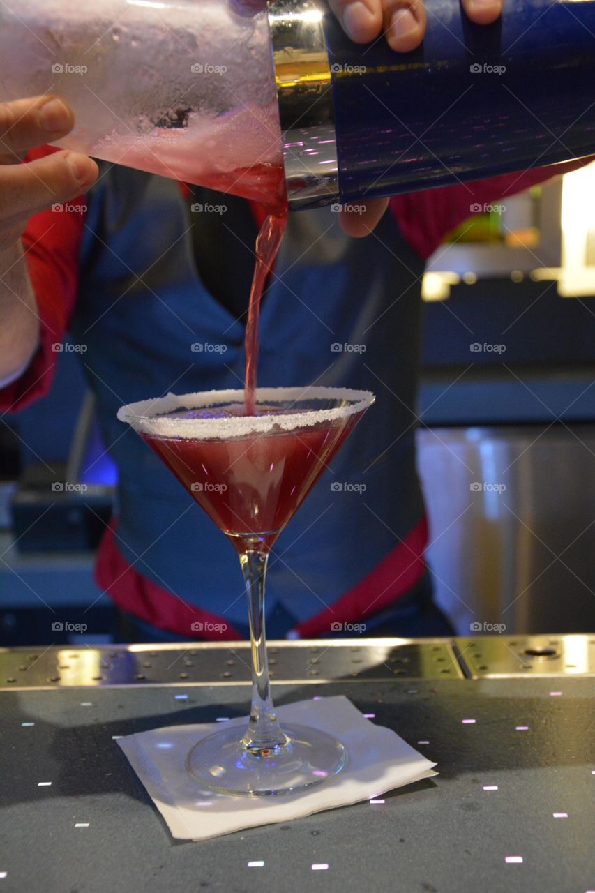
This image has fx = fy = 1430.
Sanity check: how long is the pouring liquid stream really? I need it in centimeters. The estimate for the length of the pouring liquid stream is 11.4 centimeters.
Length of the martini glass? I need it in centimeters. The object referred to as the martini glass is roughly 17.9 centimeters long.
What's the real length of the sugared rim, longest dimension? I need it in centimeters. Measured along its longest side, the sugared rim is about 10.9 centimeters.
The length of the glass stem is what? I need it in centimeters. Tip to tip, the glass stem measures about 9.1 centimeters.
